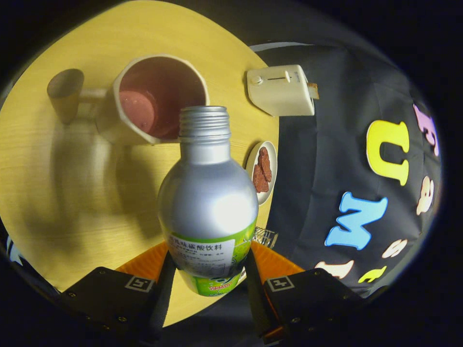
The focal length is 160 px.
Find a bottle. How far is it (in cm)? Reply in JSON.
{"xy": [207, 202], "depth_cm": 7.6}
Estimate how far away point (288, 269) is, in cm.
8.3
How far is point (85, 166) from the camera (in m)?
0.16
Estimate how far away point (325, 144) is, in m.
0.53
